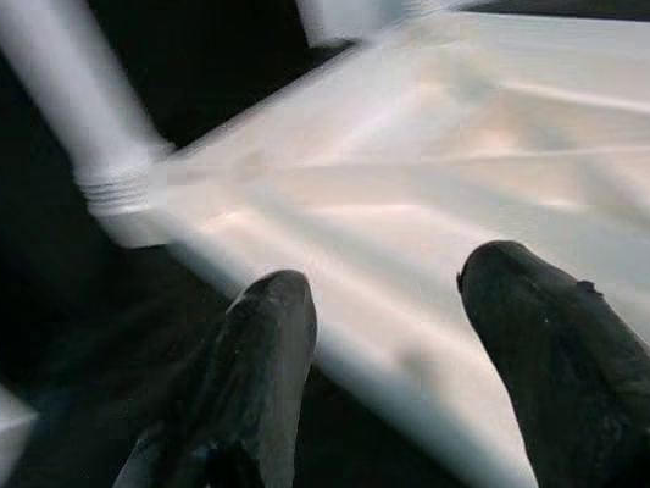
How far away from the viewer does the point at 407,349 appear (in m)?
0.200

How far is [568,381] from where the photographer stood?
0.064 meters

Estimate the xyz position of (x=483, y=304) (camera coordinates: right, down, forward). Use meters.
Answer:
(0.030, 0.012, 0.094)

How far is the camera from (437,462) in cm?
16.6

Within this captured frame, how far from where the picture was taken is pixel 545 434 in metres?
0.071

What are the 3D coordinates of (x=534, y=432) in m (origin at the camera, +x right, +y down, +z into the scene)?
(0.032, 0.029, 0.075)

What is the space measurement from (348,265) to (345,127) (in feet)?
0.401

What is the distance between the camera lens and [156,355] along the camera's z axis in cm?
23.9

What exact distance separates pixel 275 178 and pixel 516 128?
15.0 cm

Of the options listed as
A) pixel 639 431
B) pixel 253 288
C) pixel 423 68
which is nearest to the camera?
pixel 639 431

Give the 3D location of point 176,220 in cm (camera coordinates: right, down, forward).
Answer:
(-8.7, -1.4, 29.3)

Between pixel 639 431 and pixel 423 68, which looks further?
pixel 423 68

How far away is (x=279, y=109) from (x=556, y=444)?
29.1 centimetres

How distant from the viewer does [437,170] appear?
27.1 cm

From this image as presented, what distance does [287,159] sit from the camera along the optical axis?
0.317 m

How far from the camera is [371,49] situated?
0.377 metres

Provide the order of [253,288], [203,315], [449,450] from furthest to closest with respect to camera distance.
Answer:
[203,315]
[449,450]
[253,288]

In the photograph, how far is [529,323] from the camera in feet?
0.246

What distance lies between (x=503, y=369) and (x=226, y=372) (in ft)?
0.162

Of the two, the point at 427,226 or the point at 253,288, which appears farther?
the point at 427,226

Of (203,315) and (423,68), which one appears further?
(423,68)

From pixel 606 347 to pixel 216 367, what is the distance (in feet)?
0.168

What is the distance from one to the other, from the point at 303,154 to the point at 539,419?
0.266 meters
